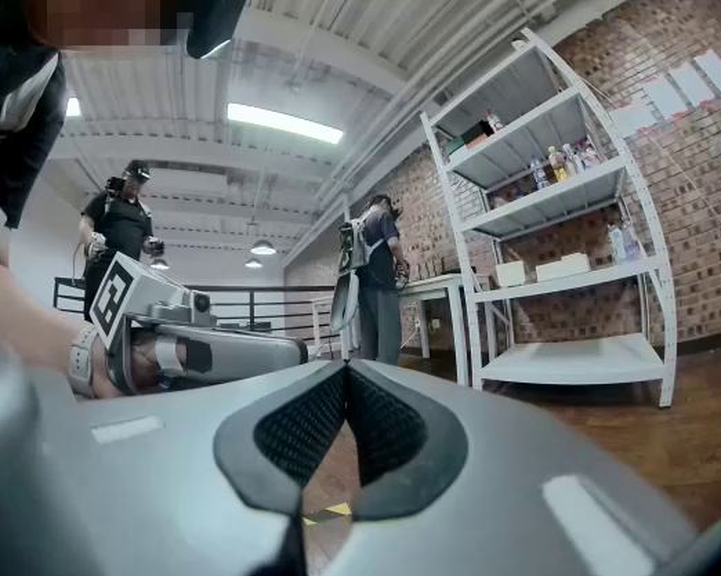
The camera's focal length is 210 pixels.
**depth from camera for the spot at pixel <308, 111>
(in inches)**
roughly 69.3 inches

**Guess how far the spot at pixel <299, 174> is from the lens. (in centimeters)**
roughly 251.3 centimeters

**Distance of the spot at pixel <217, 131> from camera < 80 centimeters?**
nope

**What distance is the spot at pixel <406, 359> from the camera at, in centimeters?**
roughly 199.0 centimeters

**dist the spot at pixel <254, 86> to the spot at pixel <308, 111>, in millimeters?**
roughly 639 millimeters

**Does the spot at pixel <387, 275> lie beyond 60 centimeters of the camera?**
yep

